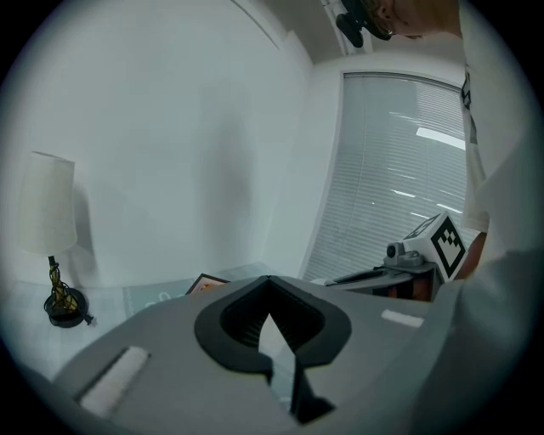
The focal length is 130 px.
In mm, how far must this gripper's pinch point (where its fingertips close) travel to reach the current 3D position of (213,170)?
472

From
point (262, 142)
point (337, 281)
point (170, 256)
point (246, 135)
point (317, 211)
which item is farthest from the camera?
point (317, 211)

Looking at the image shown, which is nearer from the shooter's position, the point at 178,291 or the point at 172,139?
the point at 172,139

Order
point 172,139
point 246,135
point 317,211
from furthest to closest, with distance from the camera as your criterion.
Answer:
point 317,211 → point 246,135 → point 172,139

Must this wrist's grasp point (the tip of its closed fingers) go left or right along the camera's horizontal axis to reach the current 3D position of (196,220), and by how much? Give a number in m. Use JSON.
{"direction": "left", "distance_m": 0.293}

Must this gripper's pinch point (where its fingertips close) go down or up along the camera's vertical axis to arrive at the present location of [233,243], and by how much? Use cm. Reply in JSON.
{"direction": "down", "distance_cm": 8.1}

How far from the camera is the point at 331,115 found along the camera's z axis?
677mm

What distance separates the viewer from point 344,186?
2.108 feet

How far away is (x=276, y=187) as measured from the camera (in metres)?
0.795

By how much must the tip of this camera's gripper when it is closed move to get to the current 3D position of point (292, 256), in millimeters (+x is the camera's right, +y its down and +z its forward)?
(118, 181, 629)

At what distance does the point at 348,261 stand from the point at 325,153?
2.060 ft

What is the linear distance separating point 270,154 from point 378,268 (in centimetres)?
69.8

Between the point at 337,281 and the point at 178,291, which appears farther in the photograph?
the point at 178,291

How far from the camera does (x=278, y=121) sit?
646 mm

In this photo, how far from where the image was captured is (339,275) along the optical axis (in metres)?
0.607

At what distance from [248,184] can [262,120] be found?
13.44 inches

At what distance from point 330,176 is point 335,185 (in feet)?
0.210

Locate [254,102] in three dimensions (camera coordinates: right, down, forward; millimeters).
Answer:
(-81, -545, 487)

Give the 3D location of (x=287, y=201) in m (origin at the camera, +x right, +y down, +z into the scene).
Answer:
(0.099, -0.094, 0.787)

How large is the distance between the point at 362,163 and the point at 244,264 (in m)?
0.896

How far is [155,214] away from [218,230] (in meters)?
0.259

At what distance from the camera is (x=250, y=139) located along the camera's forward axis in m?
0.540

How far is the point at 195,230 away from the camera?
450 mm

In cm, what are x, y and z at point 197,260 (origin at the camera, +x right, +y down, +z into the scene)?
(-31.1, 18.3, 48.1)

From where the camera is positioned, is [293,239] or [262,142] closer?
[262,142]

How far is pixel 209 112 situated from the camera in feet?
1.183

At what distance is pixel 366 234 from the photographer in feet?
1.841
